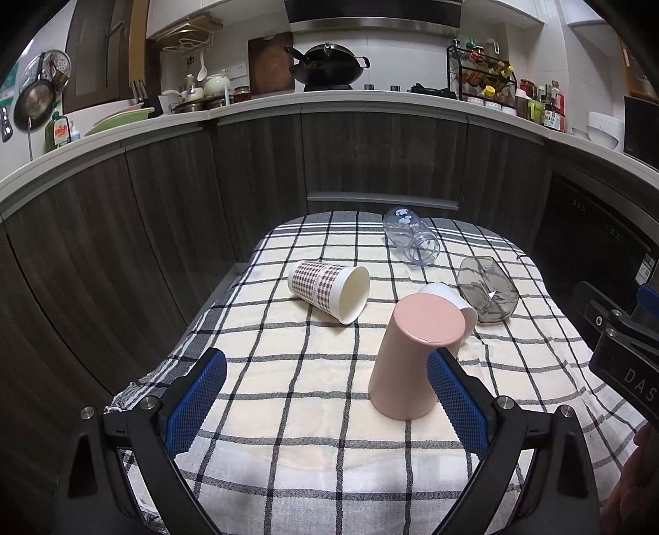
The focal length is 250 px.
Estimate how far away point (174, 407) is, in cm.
6.3
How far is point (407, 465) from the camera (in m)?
0.169
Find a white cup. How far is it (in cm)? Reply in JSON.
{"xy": [442, 287], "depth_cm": 27.6}
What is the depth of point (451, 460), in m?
0.164
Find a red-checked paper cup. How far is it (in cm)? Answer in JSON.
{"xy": [335, 288], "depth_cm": 28.6}
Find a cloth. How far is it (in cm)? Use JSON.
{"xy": [293, 450], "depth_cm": 18.7}
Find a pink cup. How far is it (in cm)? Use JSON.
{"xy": [424, 322], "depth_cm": 17.0}
